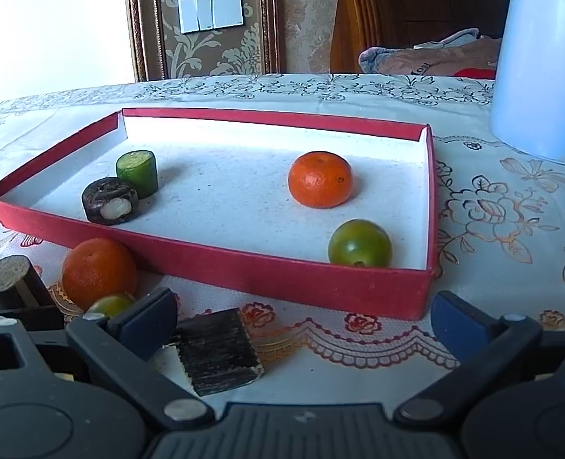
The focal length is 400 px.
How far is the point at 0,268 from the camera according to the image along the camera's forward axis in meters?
0.187

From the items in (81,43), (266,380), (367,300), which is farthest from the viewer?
(81,43)

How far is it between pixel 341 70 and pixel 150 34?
24.61 inches

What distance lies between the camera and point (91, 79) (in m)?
0.851

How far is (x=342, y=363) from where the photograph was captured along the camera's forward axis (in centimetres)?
17.4

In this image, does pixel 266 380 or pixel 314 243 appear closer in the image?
pixel 266 380

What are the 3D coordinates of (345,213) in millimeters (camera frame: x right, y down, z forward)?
(42, -11, 271)

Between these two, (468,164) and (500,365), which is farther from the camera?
(468,164)

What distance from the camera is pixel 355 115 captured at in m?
0.440

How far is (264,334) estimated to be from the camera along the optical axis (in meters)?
0.192

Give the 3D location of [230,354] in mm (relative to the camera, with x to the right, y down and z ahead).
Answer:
(-20, 49, 150)

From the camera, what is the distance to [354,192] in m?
0.292

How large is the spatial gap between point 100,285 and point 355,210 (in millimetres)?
171

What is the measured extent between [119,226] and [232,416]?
243mm

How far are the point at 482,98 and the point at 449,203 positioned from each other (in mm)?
311

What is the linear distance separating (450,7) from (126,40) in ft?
4.020

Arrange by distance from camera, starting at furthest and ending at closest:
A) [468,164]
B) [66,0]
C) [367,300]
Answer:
1. [66,0]
2. [468,164]
3. [367,300]

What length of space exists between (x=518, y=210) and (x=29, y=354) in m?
0.301

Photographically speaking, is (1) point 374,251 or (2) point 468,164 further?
(2) point 468,164

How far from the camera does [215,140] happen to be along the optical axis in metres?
0.381

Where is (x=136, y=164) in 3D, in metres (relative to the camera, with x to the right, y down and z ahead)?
(-0.113, -0.048, 0.294)

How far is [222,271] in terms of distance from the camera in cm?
20.6

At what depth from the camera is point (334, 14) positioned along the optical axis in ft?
3.839
